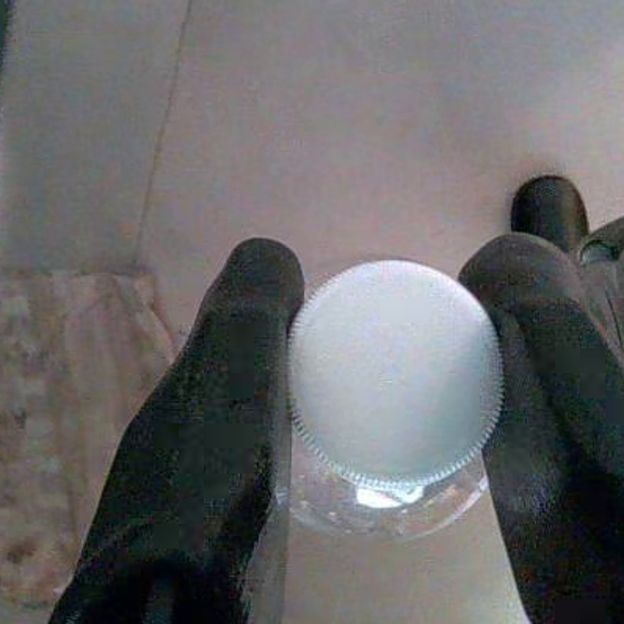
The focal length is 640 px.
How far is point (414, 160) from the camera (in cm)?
61.4
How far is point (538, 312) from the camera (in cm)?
7.7
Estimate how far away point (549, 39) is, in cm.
58.4
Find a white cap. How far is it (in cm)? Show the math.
Pixel: (397, 381)
Edge pixels: (392, 260), (399, 486)
Apparent size = √((399 - 392)² + (486 - 260)²) = 226 px
Physical size ≈ 2.8 cm
Depth = focal length · physical size / apparent size = 640 · 2.8 / 226 = 7.9 cm
